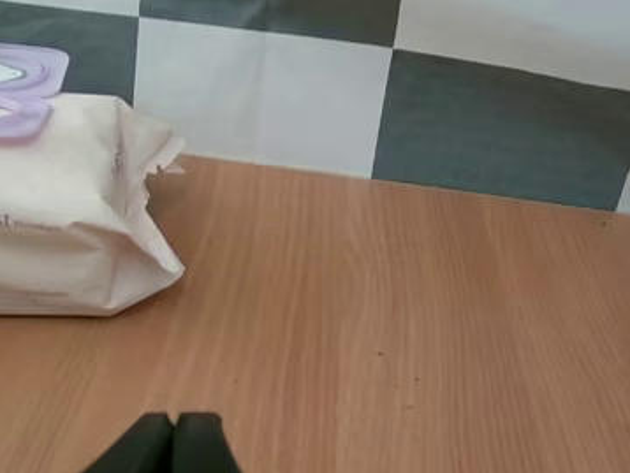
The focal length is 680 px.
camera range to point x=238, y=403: 26.9 cm.
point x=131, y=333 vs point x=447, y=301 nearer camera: Point x=131, y=333.
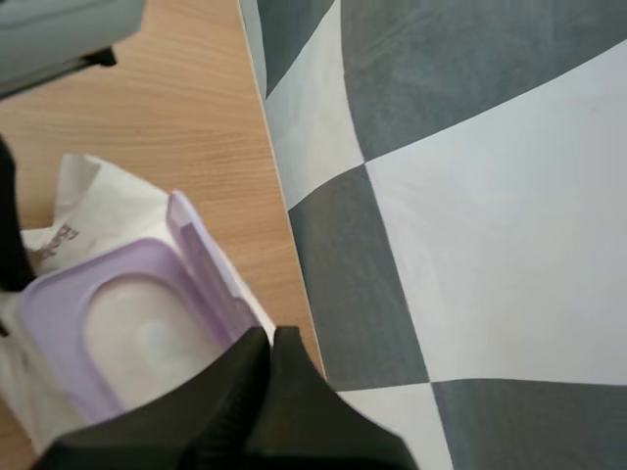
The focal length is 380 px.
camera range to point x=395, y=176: 25.6 cm.
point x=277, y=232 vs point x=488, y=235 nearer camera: Point x=488, y=235.
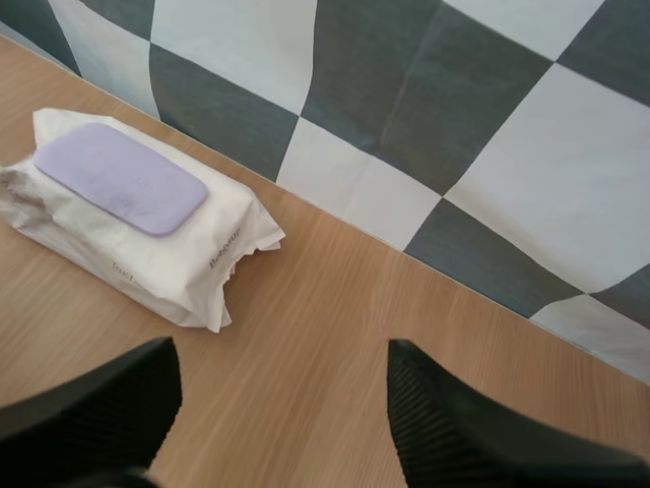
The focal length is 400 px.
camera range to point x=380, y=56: 28.2 cm.
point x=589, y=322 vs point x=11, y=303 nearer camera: Point x=11, y=303.
